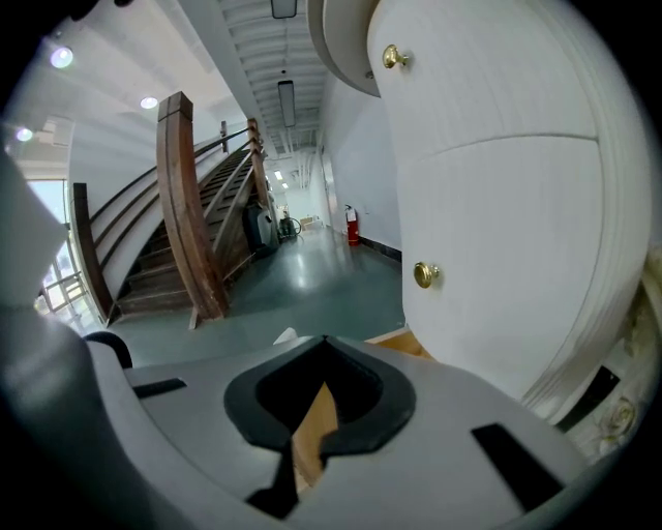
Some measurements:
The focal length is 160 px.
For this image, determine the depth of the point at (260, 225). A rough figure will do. 221 centimeters
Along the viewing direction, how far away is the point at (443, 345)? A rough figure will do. 15 centimeters
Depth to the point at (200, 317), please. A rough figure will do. 76 centimeters
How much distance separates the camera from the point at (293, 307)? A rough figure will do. 83 centimeters
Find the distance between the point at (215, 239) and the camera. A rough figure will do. 118 centimeters
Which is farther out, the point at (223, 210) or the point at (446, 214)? The point at (223, 210)
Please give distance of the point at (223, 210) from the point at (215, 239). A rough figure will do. 59 centimeters
